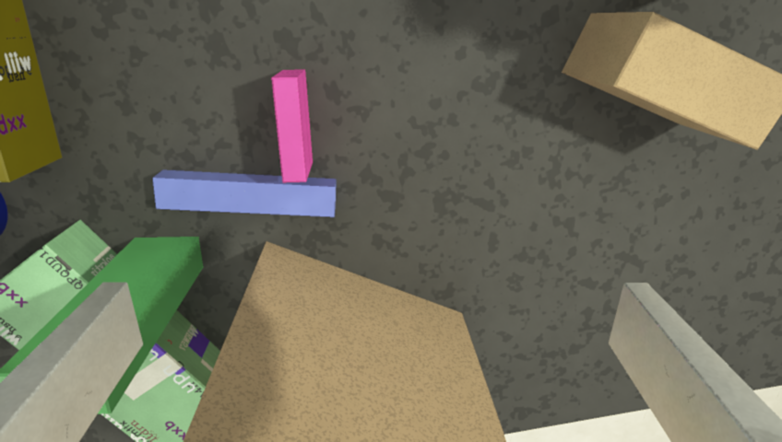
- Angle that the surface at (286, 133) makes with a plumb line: 90 degrees
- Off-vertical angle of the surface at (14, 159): 0 degrees
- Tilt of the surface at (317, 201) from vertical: 90 degrees
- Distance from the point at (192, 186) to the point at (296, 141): 7.2 cm
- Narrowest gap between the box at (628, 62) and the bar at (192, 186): 13.8 cm
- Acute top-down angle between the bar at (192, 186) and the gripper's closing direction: 3 degrees
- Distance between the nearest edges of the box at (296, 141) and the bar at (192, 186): 0.9 cm
